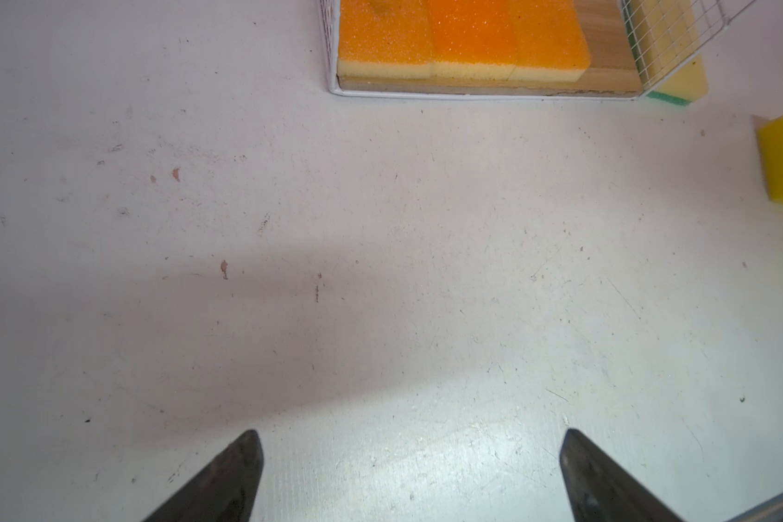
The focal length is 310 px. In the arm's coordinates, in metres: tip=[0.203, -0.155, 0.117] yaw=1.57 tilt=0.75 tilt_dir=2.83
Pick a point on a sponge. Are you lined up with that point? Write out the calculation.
Sponge: at (384, 28)
Spot straight below the gripper: (360, 401)
Offset right in the picture ~ 0.004 m
Offset up in the picture ~ 0.229 m
Picture right, in the arm's axes = (cos(yaw), sin(yaw)) = (cos(1.57), sin(1.57)) = (0.001, 1.000)
Picture up, in the arm's axes = (-sin(yaw), cos(yaw)) = (-1.000, 0.001)
Move = offset right * picture right + offset up * picture up = 0.004 * (0.001, 1.000) + 0.229 * (-1.000, 0.001) = (-0.229, 0.004) m
Goal = tip + move = (0.203, -0.155) + (-0.229, 0.004) = (-0.026, -0.151) m
Distance to move = sqrt((-0.229)**2 + 0.004**2) = 0.229 m
Lined up (within 0.02 m)? 0.229 >= 0.02, so no
